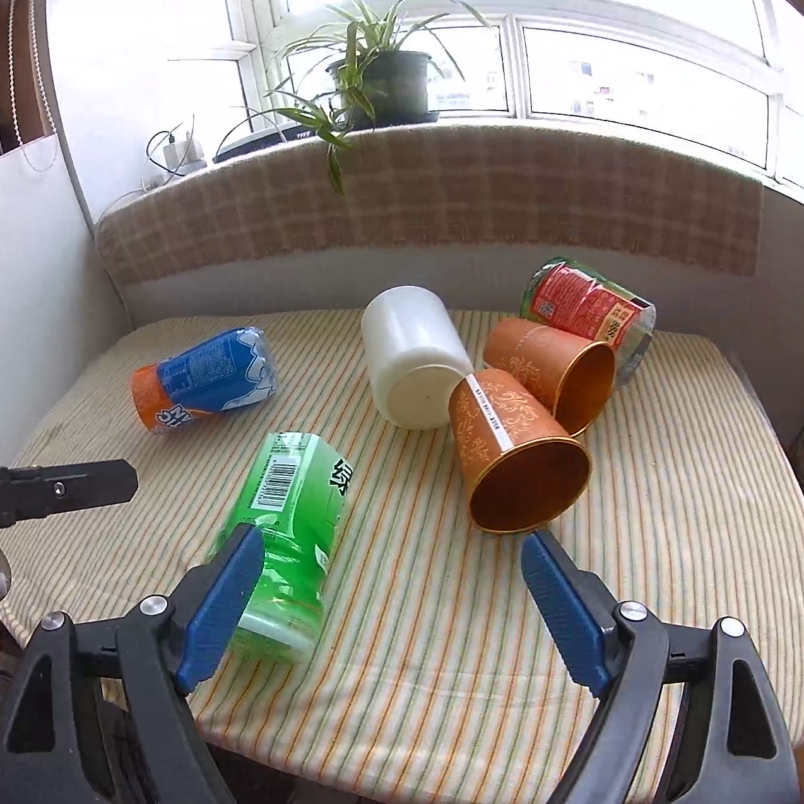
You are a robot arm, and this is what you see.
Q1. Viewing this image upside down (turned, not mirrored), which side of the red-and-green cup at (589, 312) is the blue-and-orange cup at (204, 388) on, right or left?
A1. right

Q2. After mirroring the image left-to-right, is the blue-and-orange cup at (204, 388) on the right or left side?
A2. right

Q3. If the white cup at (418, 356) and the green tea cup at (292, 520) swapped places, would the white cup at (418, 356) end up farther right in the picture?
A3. no

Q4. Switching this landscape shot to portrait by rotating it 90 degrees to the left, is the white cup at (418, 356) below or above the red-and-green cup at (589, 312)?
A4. below

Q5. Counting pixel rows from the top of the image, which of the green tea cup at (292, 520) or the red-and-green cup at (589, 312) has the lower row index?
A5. the red-and-green cup

